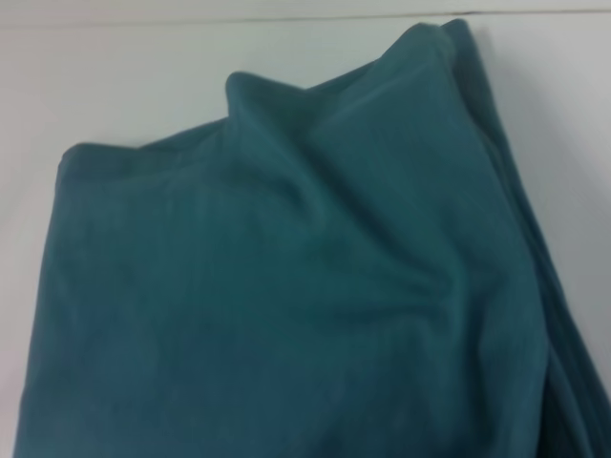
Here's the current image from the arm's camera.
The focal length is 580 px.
Which of the surface at (59, 119) and the surface at (284, 170) is the camera farther from? Answer: the surface at (59, 119)
dist the surface at (28, 214) to the surface at (301, 265)? Answer: 21.4 cm
In terms of depth, which comes first from the camera: the surface at (28, 214) or the surface at (301, 265)? Answer: the surface at (301, 265)
distance camera the surface at (58, 31) Answer: 45.9 cm
How far apart are the surface at (58, 31) and the surface at (284, 170) in real space, point to point? Answer: 28.2 cm
What is the direct line distance between the surface at (59, 119) and the surface at (587, 260)? Answer: 35.0 cm
